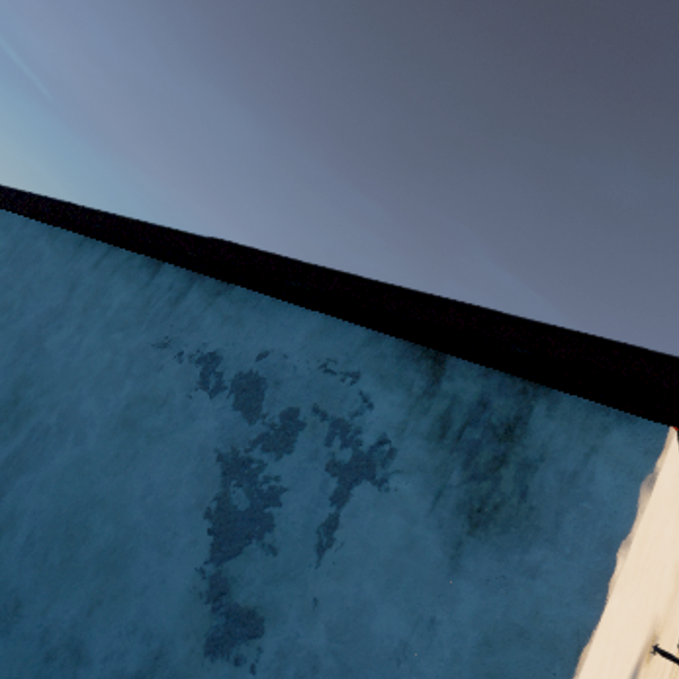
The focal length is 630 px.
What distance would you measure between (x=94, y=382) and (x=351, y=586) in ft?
7.84

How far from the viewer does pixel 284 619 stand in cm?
285

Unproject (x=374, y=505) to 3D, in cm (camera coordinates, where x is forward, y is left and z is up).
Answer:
(296, -14, -73)

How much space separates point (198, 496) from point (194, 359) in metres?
0.93

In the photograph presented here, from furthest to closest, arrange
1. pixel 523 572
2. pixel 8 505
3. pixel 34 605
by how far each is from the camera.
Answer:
pixel 8 505 > pixel 34 605 > pixel 523 572

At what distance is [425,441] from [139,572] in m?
1.61

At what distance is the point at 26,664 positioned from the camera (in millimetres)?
3260

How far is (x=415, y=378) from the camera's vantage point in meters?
3.23

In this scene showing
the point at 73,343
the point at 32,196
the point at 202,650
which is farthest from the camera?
the point at 32,196

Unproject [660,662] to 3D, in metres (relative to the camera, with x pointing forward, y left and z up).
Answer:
(3.60, -1.59, -1.60)

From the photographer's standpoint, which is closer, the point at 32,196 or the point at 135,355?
the point at 135,355

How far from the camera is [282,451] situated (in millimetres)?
3318

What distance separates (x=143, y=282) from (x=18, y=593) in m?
2.21

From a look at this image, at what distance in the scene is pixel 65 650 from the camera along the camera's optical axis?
3.21 meters

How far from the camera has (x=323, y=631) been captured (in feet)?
9.05

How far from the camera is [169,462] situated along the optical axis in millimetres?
3593

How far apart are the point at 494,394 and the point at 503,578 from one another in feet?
2.56

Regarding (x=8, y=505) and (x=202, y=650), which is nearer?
(x=202, y=650)

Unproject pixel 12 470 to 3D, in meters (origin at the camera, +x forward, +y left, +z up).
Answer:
(4.12, 2.21, -0.88)

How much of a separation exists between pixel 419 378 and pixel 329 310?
71 cm

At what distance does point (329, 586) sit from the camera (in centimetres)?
285

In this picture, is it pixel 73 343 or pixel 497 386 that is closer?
pixel 497 386

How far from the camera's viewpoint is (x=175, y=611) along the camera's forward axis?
308 cm
